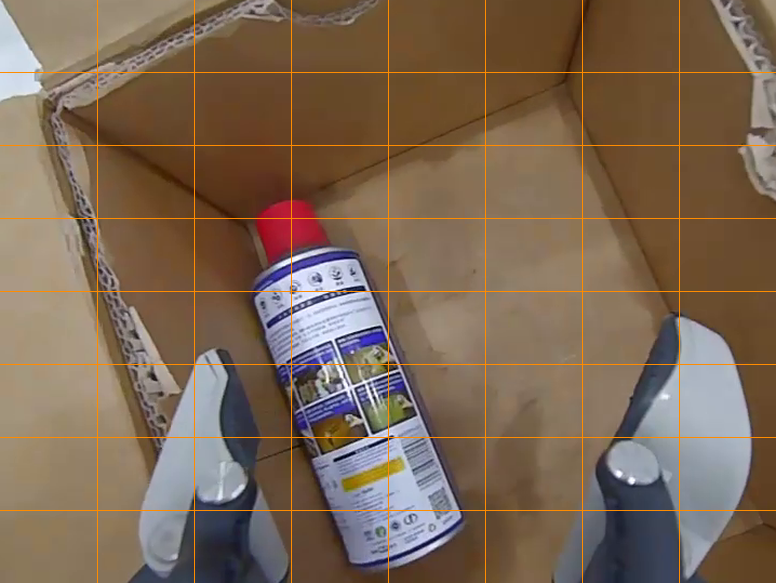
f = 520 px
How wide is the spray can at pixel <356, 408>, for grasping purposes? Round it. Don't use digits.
Two inches
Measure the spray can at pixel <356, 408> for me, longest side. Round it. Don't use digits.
Eight inches
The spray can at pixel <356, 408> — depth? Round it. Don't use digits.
Ten inches
